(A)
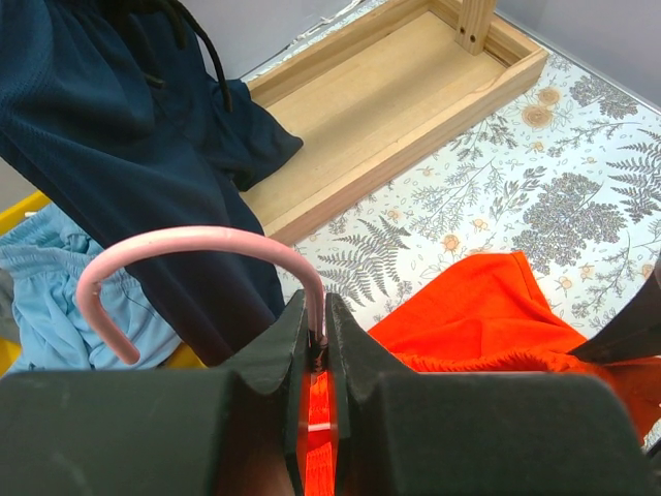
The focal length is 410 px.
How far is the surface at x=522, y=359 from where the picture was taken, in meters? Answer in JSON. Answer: {"value_m": 0.204}
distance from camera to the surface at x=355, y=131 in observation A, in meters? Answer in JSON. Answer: {"value_m": 0.584}
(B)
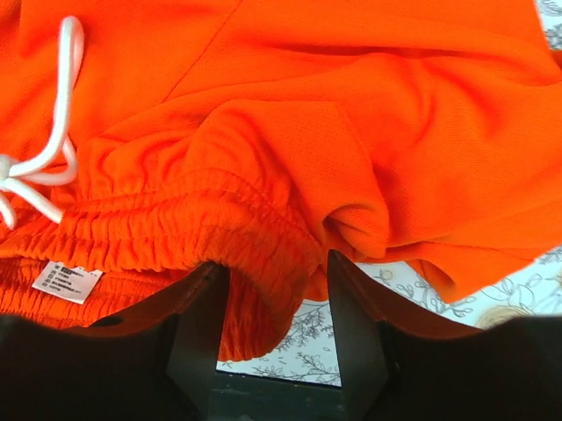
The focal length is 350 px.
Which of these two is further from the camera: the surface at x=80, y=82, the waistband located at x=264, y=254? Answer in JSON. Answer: {"value": "surface at x=80, y=82"}
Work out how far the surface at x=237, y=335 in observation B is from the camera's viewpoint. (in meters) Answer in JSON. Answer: {"value_m": 0.150}
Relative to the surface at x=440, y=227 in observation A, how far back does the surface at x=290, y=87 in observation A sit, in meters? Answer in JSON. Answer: {"value_m": 0.111}
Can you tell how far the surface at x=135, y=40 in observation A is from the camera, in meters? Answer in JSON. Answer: {"value_m": 0.307}
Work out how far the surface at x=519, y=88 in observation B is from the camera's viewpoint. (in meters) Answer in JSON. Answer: {"value_m": 0.154}
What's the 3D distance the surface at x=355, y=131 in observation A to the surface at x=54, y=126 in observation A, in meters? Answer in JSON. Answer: {"value_m": 0.462}
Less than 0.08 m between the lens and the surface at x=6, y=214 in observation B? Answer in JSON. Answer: {"value": false}
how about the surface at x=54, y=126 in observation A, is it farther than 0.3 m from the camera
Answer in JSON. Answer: {"value": false}
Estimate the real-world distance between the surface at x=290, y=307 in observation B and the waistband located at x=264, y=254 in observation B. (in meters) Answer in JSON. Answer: {"value_m": 0.027}
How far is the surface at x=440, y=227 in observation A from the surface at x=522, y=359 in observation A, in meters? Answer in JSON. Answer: {"value_m": 0.323}
